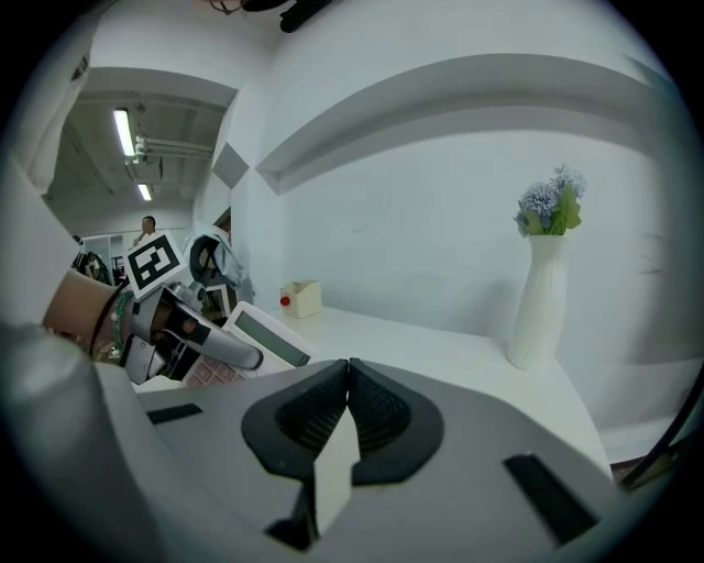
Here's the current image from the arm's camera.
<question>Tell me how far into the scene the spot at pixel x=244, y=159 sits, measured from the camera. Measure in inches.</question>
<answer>28.1 inches.</answer>
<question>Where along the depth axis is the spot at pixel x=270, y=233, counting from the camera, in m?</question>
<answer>0.898 meters.</answer>
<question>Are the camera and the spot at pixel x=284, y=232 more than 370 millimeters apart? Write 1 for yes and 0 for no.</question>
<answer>1</answer>
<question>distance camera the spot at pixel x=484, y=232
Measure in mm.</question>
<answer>380 millimeters.</answer>
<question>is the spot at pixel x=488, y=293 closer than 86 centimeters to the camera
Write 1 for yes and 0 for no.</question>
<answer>1</answer>
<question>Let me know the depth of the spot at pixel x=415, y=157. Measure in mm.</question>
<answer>453 millimeters.</answer>
